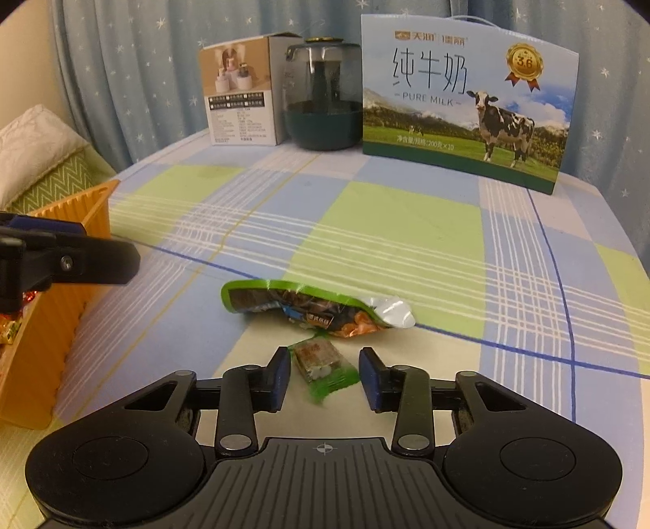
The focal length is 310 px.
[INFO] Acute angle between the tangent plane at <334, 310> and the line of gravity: 29 deg
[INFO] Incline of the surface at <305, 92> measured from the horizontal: 81 deg
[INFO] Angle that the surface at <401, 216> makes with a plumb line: 90 deg
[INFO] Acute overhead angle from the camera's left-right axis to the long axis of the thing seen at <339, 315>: 8 deg
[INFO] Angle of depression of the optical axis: 42 deg
